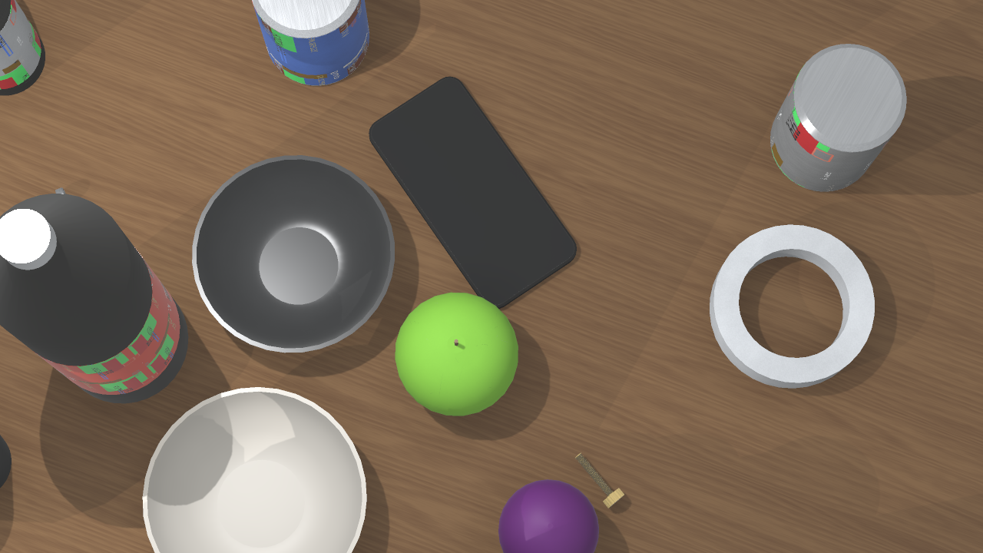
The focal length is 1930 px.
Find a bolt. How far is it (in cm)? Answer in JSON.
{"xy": [600, 481], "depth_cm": 130.3}
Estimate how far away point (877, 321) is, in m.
1.338
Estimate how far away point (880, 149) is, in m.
1.276
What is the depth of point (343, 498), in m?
1.289
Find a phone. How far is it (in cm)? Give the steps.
Position in the image: (472, 192)
Edge pixels: (408, 100), (537, 284)
Span in the image = sqrt((537 - 408)^2 + (284 - 100)^2) = 225 px
Physical span: about 16.0 cm
Distance = focal length * physical span / span in the image = 1930 * 16.0 / 225 = 137.2 cm
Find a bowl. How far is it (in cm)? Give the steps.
Position in the image: (255, 478)
Edge pixels: (147, 470), (362, 470)
Span in the image = 362 - 147 = 215 px
Physical span: about 14.2 cm
Distance = focal length * physical span / span in the image = 1930 * 14.2 / 215 = 127.5 cm
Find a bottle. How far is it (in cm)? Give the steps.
Position in the image: (87, 299)
Edge pixels: (25, 345), (141, 256)
Span in the image = sqrt((141 - 25)^2 + (345 - 256)^2) = 146 px
Physical span: about 8.6 cm
Distance = focal length * physical span / span in the image = 1930 * 8.6 / 146 = 113.7 cm
